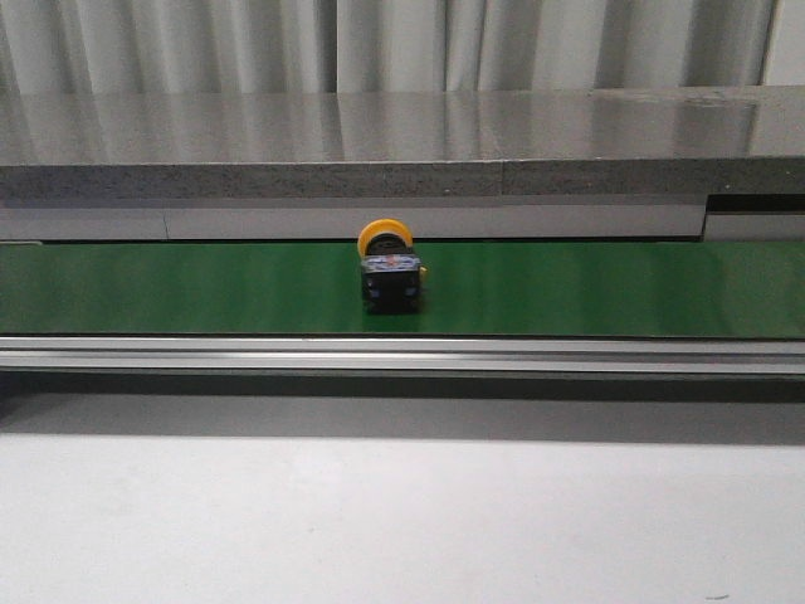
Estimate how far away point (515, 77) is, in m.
1.24
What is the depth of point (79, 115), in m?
1.33
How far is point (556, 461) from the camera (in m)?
0.36
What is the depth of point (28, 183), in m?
0.67
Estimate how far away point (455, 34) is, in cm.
119.3
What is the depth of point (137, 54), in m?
1.29
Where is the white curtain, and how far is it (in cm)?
(48, 47), 125.7 cm
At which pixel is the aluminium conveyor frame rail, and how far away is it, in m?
(122, 352), 0.374 m
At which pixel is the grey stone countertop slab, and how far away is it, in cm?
(262, 144), 128.8 cm
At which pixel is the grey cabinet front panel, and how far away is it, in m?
(557, 222), 0.680 m
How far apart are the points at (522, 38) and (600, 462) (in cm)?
106.5
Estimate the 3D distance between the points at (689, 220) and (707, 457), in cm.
39.2
